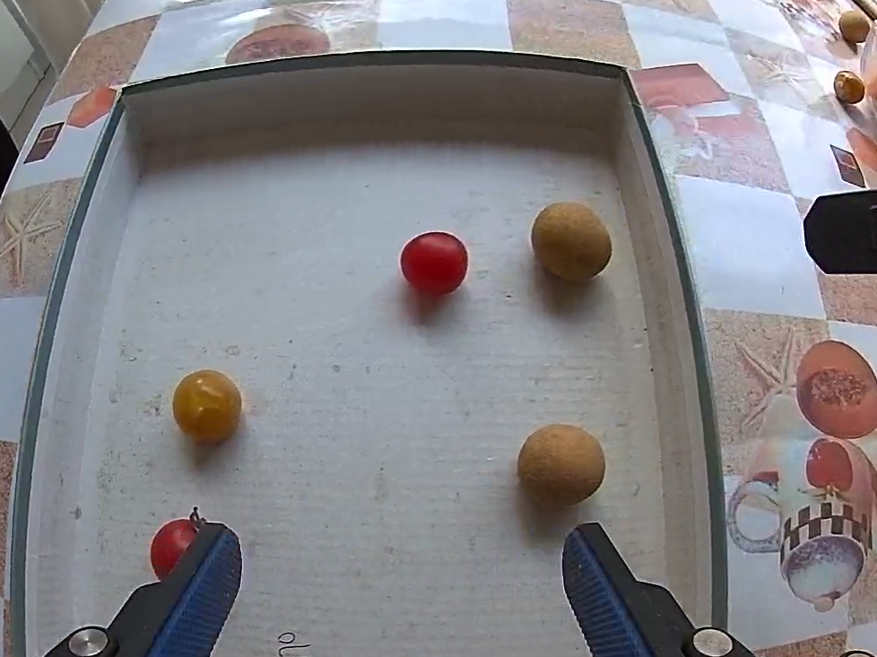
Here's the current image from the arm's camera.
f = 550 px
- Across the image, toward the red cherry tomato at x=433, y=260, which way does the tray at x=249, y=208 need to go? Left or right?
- right
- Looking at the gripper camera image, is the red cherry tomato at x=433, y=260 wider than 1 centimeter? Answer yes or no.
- yes
